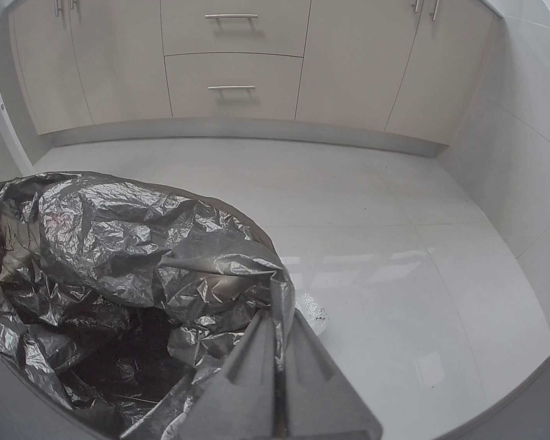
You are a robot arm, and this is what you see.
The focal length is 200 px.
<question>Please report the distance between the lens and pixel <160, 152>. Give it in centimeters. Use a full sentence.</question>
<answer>Seen from the camera, pixel <160, 152> lies at a depth of 67.0 cm.</answer>
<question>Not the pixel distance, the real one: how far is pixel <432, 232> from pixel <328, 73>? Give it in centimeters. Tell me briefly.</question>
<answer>From pixel <432, 232> to pixel <328, 73> it is 60.3 cm.</answer>
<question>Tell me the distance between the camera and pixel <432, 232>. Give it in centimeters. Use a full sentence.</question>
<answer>The estimated depth of pixel <432, 232> from the camera is 51.3 cm.</answer>
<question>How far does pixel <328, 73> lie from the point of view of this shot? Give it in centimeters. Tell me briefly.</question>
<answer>The camera is separated from pixel <328, 73> by 54.6 cm.</answer>
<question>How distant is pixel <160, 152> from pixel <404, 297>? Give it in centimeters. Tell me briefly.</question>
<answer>Straight-line distance, pixel <404, 297> to pixel <160, 152>: 88.0 cm.</answer>
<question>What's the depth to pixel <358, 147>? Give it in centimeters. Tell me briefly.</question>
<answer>Pixel <358, 147> lies at roughly 82.2 cm from the camera.</answer>
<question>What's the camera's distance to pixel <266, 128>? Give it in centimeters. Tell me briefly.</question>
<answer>The photo places pixel <266, 128> at a depth of 74.0 cm.</answer>
